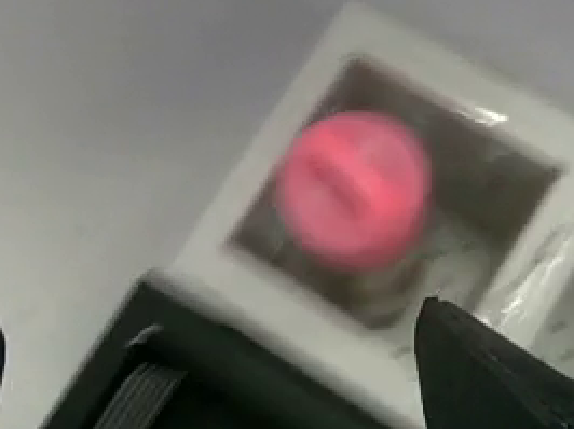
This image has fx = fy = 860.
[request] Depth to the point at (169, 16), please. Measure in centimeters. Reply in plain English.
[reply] The point at (169, 16) has a depth from the camera of 41.3 centimeters.
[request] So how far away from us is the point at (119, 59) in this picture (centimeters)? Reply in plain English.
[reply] Measured from the camera, the point at (119, 59) is 41.0 centimeters away.
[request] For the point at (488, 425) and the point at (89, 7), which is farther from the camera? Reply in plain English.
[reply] Depth comparison of the point at (488, 425) and the point at (89, 7): the farther is the point at (89, 7).
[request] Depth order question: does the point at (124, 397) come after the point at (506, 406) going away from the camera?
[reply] yep
